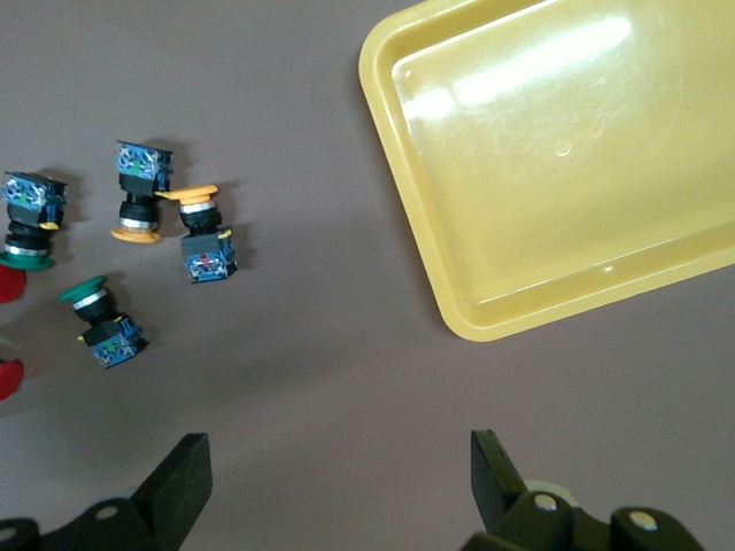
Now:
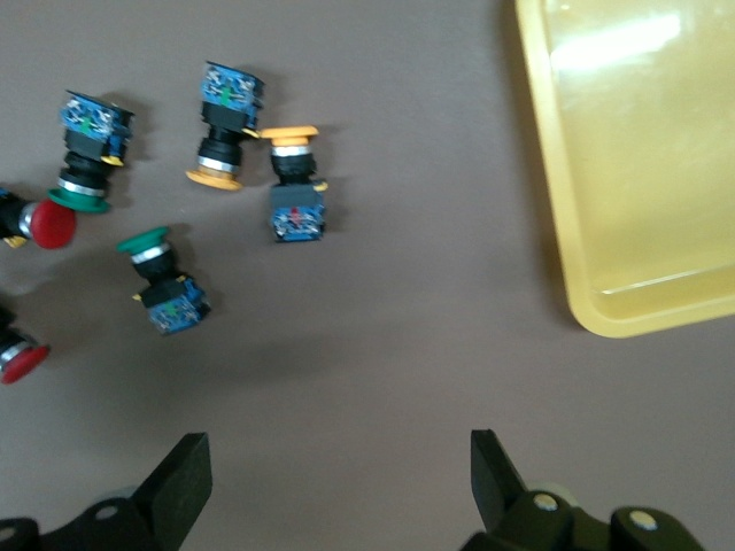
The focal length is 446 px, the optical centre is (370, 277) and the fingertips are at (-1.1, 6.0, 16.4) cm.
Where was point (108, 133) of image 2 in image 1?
[42, 204]
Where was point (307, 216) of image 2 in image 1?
[215, 260]
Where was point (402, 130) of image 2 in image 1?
[290, 181]
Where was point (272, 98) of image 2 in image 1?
[180, 162]
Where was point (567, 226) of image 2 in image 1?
[429, 251]
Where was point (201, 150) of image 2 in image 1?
[121, 213]
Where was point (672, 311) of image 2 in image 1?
[526, 316]
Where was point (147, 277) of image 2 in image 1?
[88, 320]
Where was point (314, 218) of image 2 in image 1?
[220, 261]
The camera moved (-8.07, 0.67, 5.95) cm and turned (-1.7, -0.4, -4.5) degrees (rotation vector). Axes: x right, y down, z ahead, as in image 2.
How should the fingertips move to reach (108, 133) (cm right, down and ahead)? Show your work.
Match in image 1: (42, 204)
Lens distortion: small
Without the rotation = (42, 204) rotated by (1.7, 0.4, 4.5) degrees = (52, 165)
Parallax in x = 52 − 108 = -56 px
Pixels from centre = 52 − 370 = -318 px
Depth = (focal length × move right − pixels from centre × move ahead) ÷ parallax = (446 × (-8.07) − (-318) × 5.95) ÷ (-56) = (-3599.22 − (-1892.1)) ÷ (-56) = -1707.12 ÷ (-56) = 30.5 cm
Right of the camera ≈ -18.1 cm
Down from the camera ≈ -10.0 cm
From the fingertips = (right, down, depth) − fingertips = (-18.1, -10.0, 30.5) − (-1.1, 6.0, 16.4) = (-17.0, -16.0, 14.1) cm
Between the fingers? no
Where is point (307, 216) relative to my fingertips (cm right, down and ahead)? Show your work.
Match in image 1: (215, 260)
Lens distortion: small
Without the rotation = (215, 260) rotated by (1.7, 0.4, 4.5) degrees = (221, 235)
Parallax in x = 221 − 307 = -86 px
Pixels from centre = 221 − 370 = -149 px
Depth = (focal length × move right − pixels from centre × move ahead) ÷ parallax = (446 × (-8.07) − (-149) × 5.95) ÷ (-86) = (-3599.22 − (-886.55)) ÷ (-86) = -2712.67 ÷ (-86) = 31.5 cm
Right of the camera = (x − centre x) × depth ÷ focal length = (307 − 370) × 31.5 ÷ 446 = -4.4 cm
Down from the camera = (y − centre y) × depth ÷ focal length = (216 − 277) × 31.5 ÷ 446 = -4.3 cm
From the fingertips = (right, down, depth) − fingertips = (-4.4, -4.3, 31.5) − (-1.1, 6.0, 16.4) = (-3.3, -10.3, 15.1) cm
Between the fingers? no
